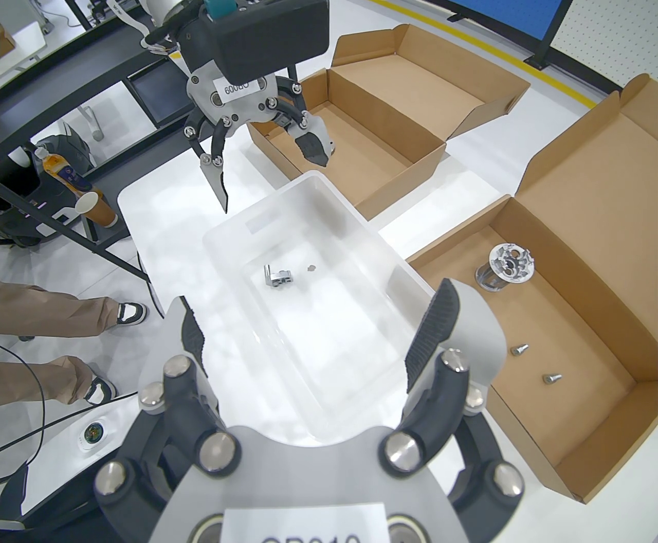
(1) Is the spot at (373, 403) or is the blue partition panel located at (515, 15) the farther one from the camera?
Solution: The blue partition panel located at (515, 15).
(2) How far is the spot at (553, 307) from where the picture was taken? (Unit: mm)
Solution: 339mm.
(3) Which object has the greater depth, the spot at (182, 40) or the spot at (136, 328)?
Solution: The spot at (136, 328).
